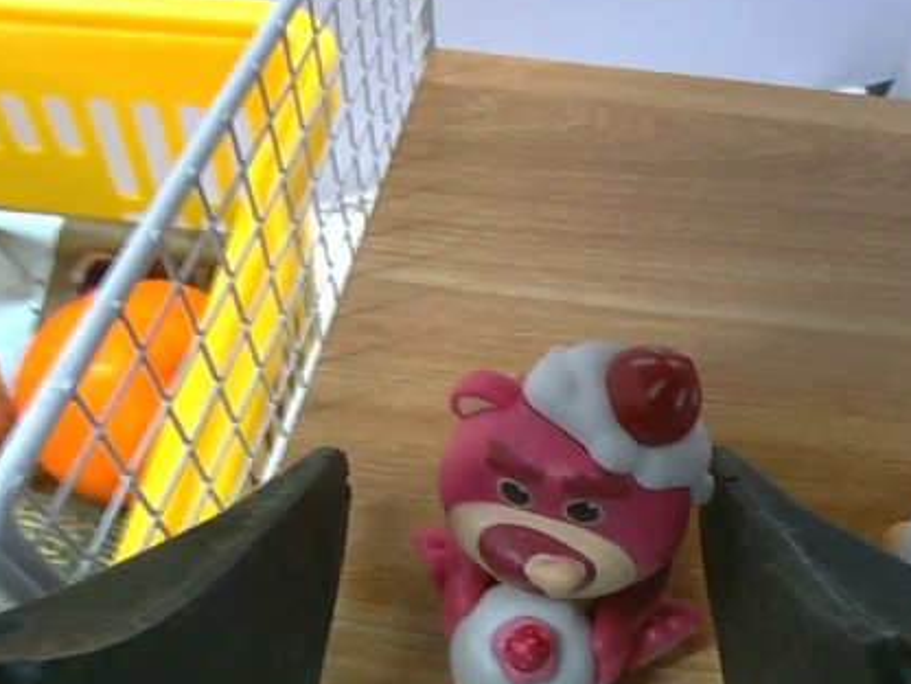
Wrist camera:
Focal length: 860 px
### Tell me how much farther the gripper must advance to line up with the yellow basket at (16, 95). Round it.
approximately 18 cm

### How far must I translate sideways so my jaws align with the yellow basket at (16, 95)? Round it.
18 cm left

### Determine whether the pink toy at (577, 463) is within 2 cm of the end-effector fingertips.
nope

